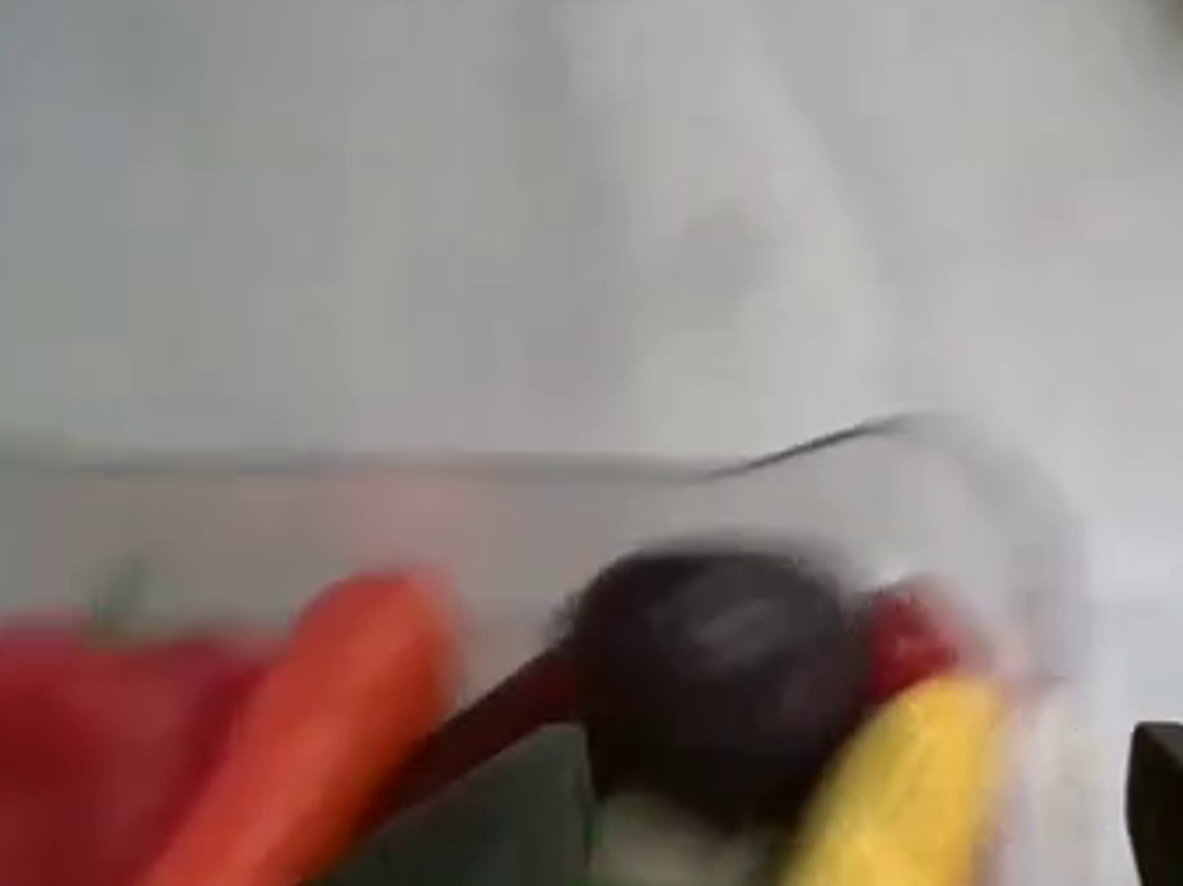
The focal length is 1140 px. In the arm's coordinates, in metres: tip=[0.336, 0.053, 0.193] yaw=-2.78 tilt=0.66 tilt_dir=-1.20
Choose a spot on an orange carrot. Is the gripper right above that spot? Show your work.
Orange carrot: pixel (306, 754)
Going straight down, the gripper lands at: (789, 874)
Offset right in the picture ~ -0.100 m
Offset up in the picture ~ 0.019 m
Picture right, in the arm's axes = (cos(yaw), sin(yaw)) = (cos(-2.78), sin(-2.78)) = (-0.935, -0.354)
Picture up, in the arm's axes = (-sin(yaw), cos(yaw)) = (0.354, -0.935)
Move = offset right * picture right + offset up * picture up = -0.100 * (-0.935, -0.354) + 0.019 * (0.354, -0.935) = (0.100, 0.018) m
Target = tip + move = (0.336, 0.053) + (0.100, 0.018) = (0.436, 0.071) m
Distance to move = sqrt(0.100**2 + 0.018**2) = 0.102 m
Lined up (within 0.02 m)? 0.102 >= 0.02, so no
